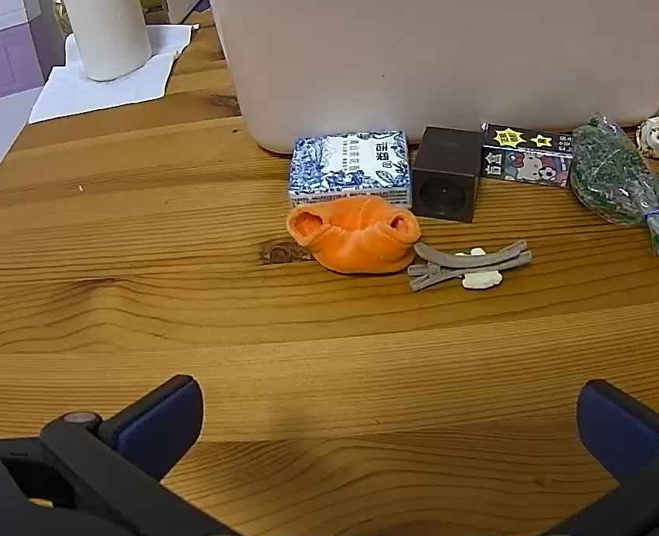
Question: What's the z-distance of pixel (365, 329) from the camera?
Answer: About 10.2 in.

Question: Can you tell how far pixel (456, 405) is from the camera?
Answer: About 8.9 in.

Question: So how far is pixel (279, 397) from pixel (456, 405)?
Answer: About 2.9 in.

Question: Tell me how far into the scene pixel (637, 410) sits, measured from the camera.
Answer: About 4.2 in.

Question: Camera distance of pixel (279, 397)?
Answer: About 9.5 in.

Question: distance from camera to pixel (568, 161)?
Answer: About 11.5 in.

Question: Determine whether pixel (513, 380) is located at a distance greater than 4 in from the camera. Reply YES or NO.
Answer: YES.

